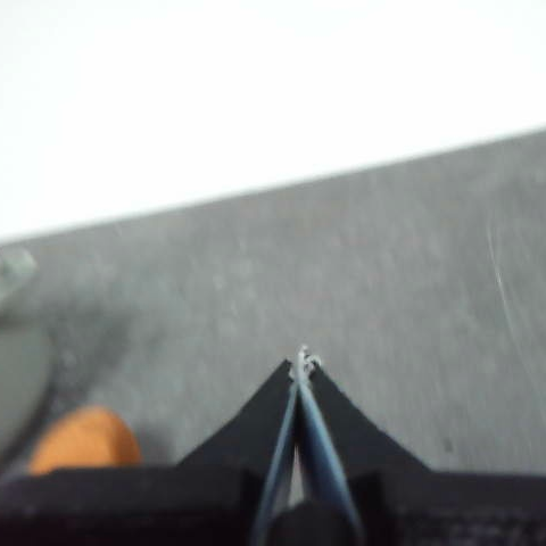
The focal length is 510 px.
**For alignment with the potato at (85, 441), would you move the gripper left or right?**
Left

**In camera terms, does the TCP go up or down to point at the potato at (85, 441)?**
Down

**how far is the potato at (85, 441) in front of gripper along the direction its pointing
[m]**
0.125 m

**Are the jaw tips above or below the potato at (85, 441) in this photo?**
Above

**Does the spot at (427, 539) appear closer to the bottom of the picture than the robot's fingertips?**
Yes

